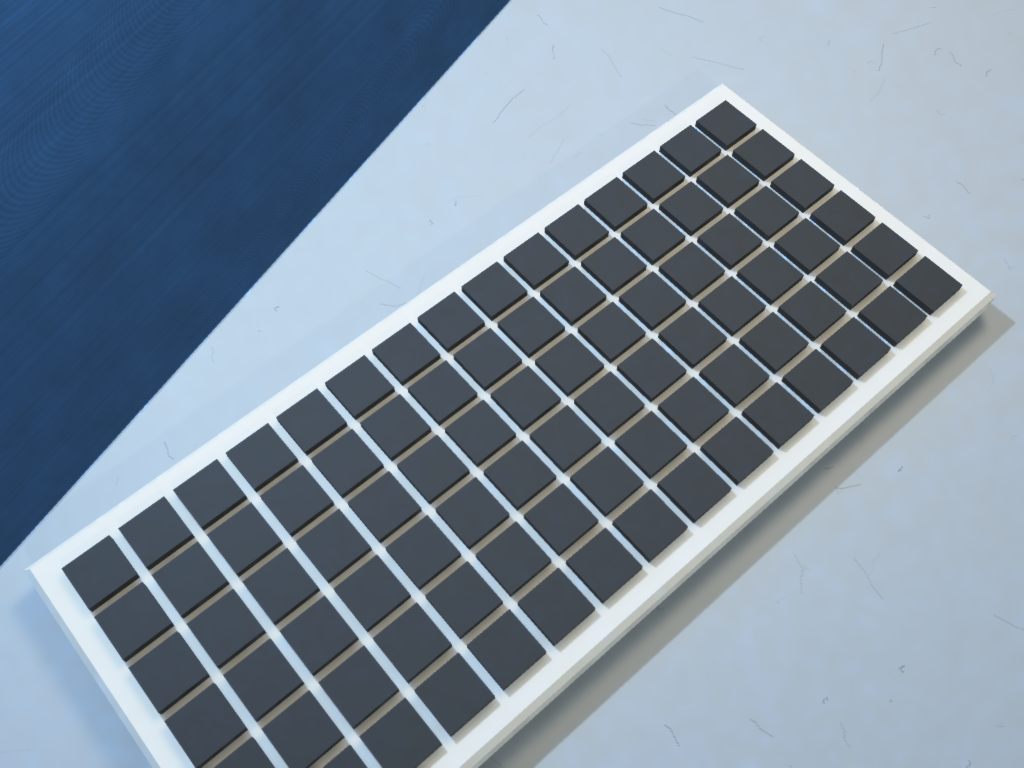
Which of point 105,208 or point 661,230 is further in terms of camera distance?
point 105,208

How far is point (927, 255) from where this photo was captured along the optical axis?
0.354 meters

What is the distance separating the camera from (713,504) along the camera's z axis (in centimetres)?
30.7

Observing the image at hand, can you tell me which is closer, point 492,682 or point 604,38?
point 492,682

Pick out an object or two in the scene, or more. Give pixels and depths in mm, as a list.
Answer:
- keyboard (507,462): 313 mm

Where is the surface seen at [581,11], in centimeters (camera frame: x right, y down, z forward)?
(3.0, -15.9, 43.0)

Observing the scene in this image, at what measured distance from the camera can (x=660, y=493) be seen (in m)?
0.311

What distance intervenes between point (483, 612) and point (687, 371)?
10.4cm

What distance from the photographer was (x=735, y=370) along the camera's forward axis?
329mm

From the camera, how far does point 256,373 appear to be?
34.7 centimetres

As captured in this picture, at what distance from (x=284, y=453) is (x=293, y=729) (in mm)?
83

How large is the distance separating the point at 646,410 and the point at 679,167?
10.1cm

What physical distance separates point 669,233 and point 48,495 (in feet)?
1.964

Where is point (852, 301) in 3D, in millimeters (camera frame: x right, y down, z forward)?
(115, -28, 341)

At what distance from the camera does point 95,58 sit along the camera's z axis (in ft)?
1.971

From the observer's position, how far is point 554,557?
0.302 meters

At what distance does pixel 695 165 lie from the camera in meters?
0.369

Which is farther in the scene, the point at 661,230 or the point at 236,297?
the point at 236,297
